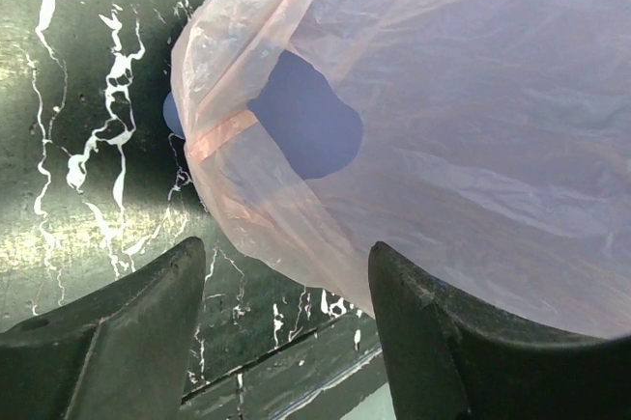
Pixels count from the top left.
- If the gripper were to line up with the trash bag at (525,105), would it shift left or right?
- Right, as far as I can tell.
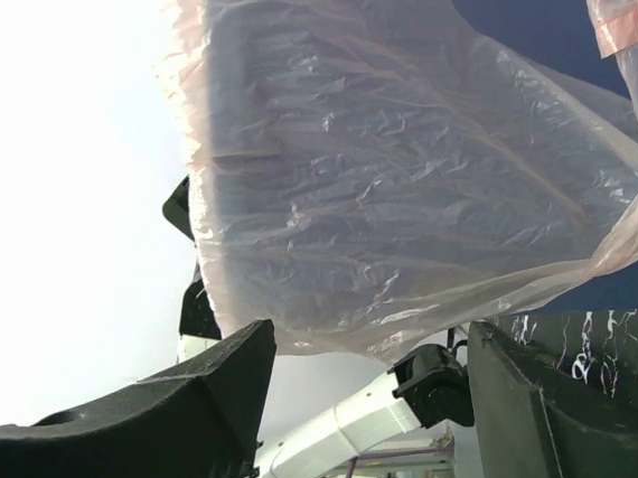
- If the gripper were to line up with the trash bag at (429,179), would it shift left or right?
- Right, as far as I can tell.
